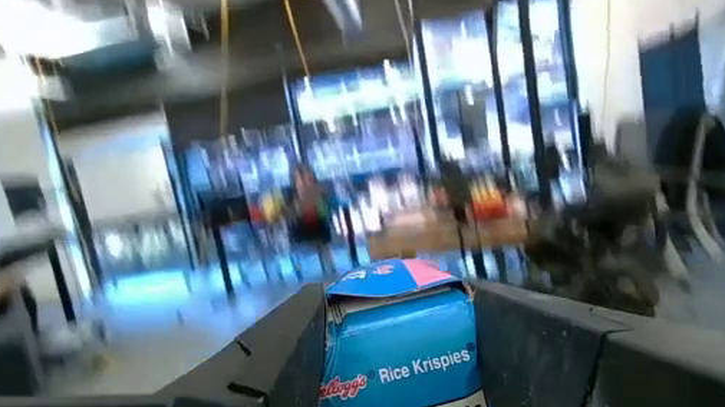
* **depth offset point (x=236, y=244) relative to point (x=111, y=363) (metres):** 0.7
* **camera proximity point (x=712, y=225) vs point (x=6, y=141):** point (x=712, y=225)
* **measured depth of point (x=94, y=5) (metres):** 3.1
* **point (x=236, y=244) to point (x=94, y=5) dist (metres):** 1.9
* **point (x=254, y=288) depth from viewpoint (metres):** 3.5
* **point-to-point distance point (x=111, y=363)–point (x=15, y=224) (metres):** 1.3
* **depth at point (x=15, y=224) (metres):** 3.2
